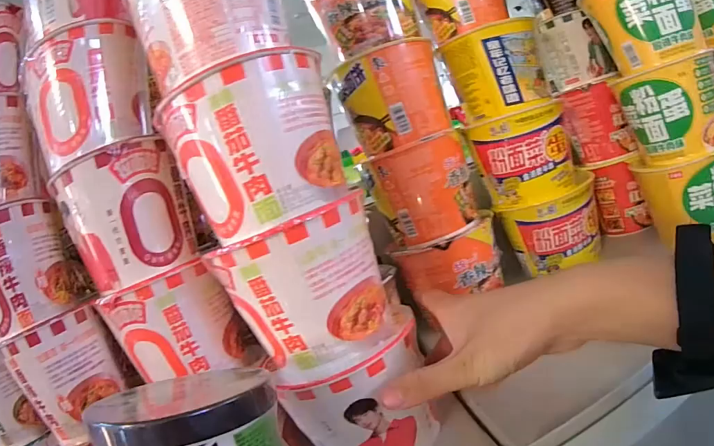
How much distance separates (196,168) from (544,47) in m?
0.499

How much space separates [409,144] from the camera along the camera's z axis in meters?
0.457

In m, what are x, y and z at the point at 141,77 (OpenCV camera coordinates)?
(-0.195, -0.123, 0.327)

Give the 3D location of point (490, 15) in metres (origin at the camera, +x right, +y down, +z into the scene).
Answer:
(0.158, -0.255, 0.458)

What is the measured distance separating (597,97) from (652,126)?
0.132m

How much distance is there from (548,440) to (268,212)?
0.230m

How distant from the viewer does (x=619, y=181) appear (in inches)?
19.71

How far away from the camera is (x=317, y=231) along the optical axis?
0.276 metres

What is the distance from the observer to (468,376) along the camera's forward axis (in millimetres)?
252

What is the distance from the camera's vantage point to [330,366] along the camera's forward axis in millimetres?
293

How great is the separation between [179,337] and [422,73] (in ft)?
1.207

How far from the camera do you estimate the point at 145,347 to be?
0.313 metres

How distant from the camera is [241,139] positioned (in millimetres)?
252

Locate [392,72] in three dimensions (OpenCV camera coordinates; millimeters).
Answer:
(36, -163, 442)

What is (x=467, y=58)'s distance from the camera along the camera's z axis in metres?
0.465

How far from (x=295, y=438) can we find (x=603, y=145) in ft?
1.737

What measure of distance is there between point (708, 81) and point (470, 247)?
0.332 metres

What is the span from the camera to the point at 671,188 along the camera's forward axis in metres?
0.371
